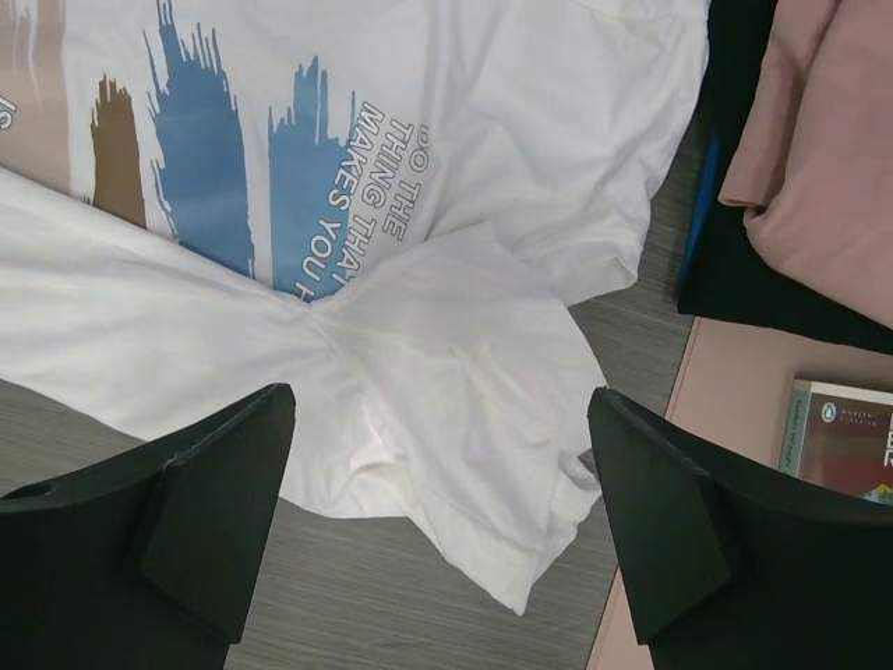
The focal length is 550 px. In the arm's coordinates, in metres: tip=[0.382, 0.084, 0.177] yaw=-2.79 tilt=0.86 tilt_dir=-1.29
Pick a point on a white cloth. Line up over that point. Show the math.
White cloth: pixel (444, 376)
Where the gripper would land: (420, 364)
Error right in the image ≈ 0.012 m
Error up in the image ≈ -0.007 m
Image right, in the arm's axes = (cos(yaw), sin(yaw)) = (cos(-2.79), sin(-2.79)) = (-0.939, -0.344)
Image up, in the arm's axes = (-sin(yaw), cos(yaw)) = (0.344, -0.939)
Move = error right × image right + error up × image up = 0.012 × (-0.939, -0.344) + (-0.007) × (0.344, -0.939) = (-0.014, 0.002) m
New position = tip + move = (0.382, 0.084) + (-0.014, 0.002) = (0.368, 0.086) m
Distance to move = √((-0.014)² + 0.002²) = 0.014 m
Already lined up (within 0.02 m)? 0.014 < 0.02, so yes
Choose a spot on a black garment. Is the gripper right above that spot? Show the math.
Black garment: pixel (730, 285)
Where the gripper would land: (420, 364)
Error right in the image ≈ 0.161 m
Error up in the image ≈ 0.042 m
Image right, in the arm's axes = (cos(yaw), sin(yaw)) = (cos(-2.79), sin(-2.79)) = (-0.939, -0.344)
Image up, in the arm's axes = (-sin(yaw), cos(yaw)) = (0.344, -0.939)
Move = error right × image right + error up × image up = 0.161 × (-0.939, -0.344) + 0.042 × (0.344, -0.939) = (-0.137, -0.095) m
New position = tip + move = (0.382, 0.084) + (-0.137, -0.095) = (0.245, -0.011) m
Distance to move = √((-0.137)² + (-0.095)²) = 0.167 m
Lined up (within 0.02 m)? 0.167 ≥ 0.02, so no
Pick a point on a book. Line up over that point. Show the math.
Book: pixel (839, 432)
Where the gripper would land: (420, 364)
Error right in the image ≈ 0.234 m
Error up in the image ≈ -0.038 m
Image right, in the arm's axes = (cos(yaw), sin(yaw)) = (cos(-2.79), sin(-2.79)) = (-0.939, -0.344)
Image up, in the arm's axes = (-sin(yaw), cos(yaw)) = (0.344, -0.939)
Move = error right × image right + error up × image up = 0.234 × (-0.939, -0.344) + (-0.038) × (0.344, -0.939) = (-0.233, -0.045) m
New position = tip + move = (0.382, 0.084) + (-0.233, -0.045) = (0.149, 0.039) m
Distance to move = √((-0.233)² + (-0.045)²) = 0.237 m
Already lined up (within 0.02 m)? 0.237 ≥ 0.02, so no
